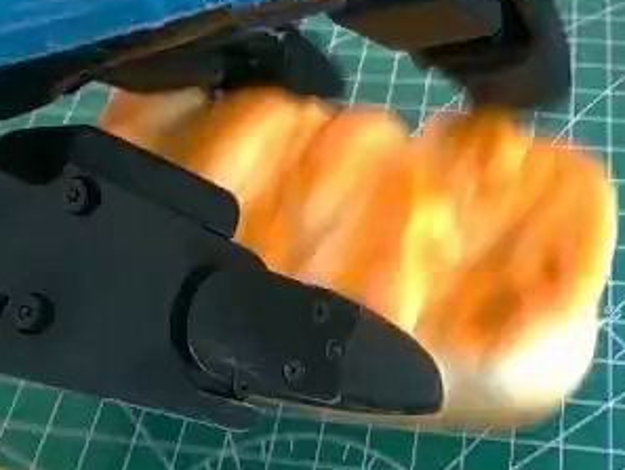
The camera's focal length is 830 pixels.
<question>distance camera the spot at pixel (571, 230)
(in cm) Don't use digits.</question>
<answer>Fourteen centimetres.</answer>
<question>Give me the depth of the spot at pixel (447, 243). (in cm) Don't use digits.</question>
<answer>Fifteen centimetres.</answer>
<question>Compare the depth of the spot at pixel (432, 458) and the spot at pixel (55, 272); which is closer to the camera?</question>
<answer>The spot at pixel (55, 272).</answer>
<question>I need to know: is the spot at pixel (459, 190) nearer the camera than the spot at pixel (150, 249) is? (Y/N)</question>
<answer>N.</answer>
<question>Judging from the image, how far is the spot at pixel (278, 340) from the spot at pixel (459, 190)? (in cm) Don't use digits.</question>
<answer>Six centimetres.</answer>
